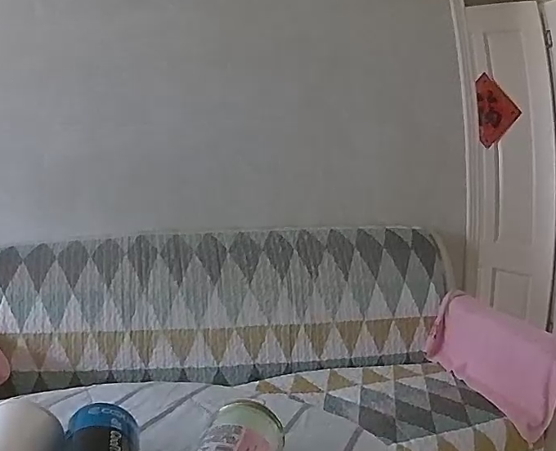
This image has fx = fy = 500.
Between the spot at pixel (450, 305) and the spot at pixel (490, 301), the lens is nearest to the spot at pixel (450, 305).
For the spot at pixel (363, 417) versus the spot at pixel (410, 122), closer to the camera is the spot at pixel (363, 417).
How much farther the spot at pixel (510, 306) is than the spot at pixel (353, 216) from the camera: 0.8m.
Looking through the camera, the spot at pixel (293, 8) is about 1.7m away.
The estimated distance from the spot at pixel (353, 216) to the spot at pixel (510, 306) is 1.4m.
